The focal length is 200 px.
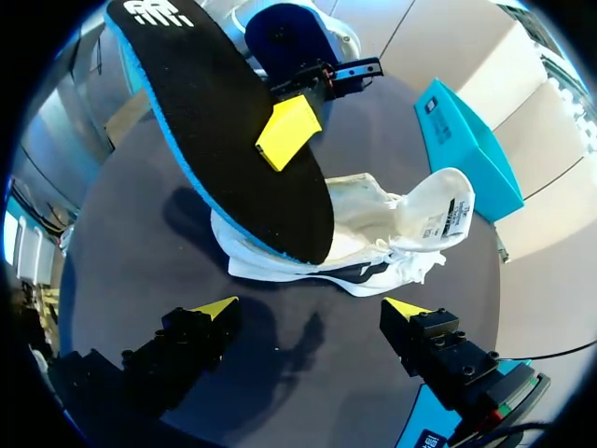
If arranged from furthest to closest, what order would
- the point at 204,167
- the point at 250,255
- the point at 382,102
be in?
the point at 382,102, the point at 250,255, the point at 204,167

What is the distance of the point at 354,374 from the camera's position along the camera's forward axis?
0.655ft

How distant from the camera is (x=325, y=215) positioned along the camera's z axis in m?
0.149

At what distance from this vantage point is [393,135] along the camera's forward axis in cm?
38.5

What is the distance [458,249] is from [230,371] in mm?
445

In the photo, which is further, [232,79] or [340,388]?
[340,388]

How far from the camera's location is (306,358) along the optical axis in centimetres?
19.5

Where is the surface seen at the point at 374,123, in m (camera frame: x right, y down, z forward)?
(0.142, -0.240, 0.383)

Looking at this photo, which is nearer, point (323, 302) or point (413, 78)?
point (323, 302)

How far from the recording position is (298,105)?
0.091 metres

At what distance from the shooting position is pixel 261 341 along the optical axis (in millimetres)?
191

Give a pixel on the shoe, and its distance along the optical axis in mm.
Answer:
(409, 224), 163 mm

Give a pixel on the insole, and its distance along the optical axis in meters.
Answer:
[233,150], 0.074 meters

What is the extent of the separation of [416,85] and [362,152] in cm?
145.9

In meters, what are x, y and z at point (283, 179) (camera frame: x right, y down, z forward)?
(-0.016, -0.028, 0.105)

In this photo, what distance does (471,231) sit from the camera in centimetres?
36.1

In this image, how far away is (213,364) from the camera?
0.064 m

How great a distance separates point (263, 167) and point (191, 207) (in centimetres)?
18.4

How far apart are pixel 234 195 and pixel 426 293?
315 millimetres
